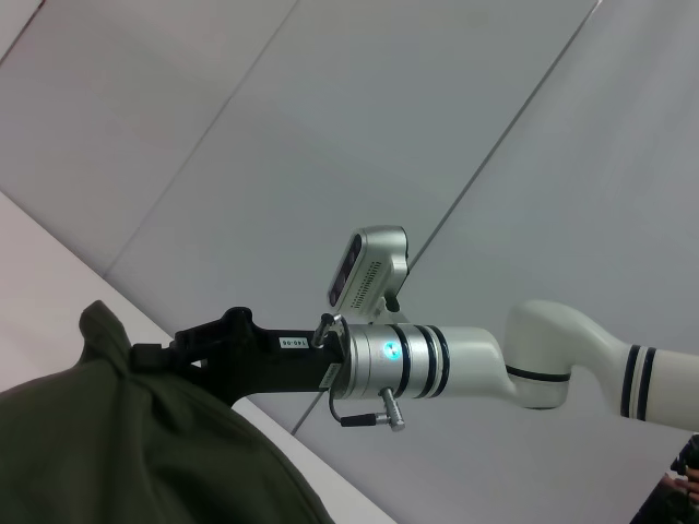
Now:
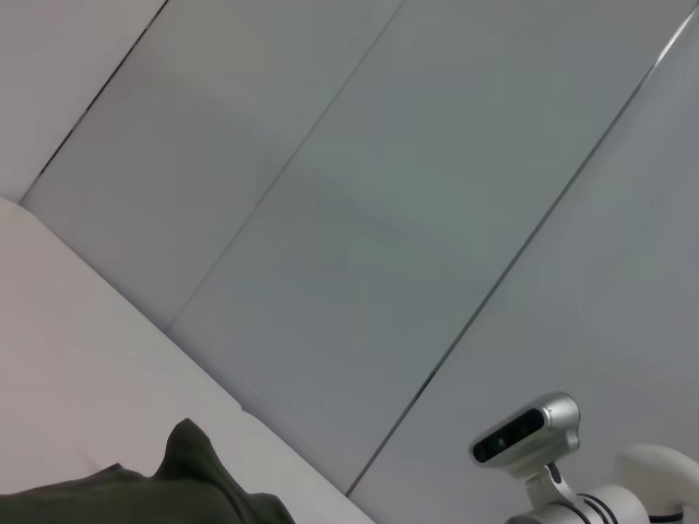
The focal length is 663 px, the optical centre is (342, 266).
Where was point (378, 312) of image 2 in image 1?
[322, 254]
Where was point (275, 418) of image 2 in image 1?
hidden
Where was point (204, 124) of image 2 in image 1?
[139, 59]
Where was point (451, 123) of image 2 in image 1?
[396, 60]
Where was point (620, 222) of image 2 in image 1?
[561, 161]
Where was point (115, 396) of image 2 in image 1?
[47, 340]
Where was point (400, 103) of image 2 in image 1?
[343, 38]
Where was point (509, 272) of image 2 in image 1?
[452, 212]
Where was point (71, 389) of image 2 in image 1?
out of view
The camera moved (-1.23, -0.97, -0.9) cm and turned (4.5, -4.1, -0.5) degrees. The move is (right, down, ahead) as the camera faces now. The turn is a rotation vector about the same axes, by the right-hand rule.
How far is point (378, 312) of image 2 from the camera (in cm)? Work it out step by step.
In image 1: (322, 254)
Lens distortion: small
Without the rotation = (322, 254) rotated by (-4.5, 4.1, 0.5) degrees = (369, 306)
Shift in x = 369 - 378 = -9 px, too small to triangulate
Depth ~ 93.2 cm
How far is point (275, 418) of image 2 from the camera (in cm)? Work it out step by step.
In image 1: hidden, so can't triangulate
Depth ~ 94.4 cm
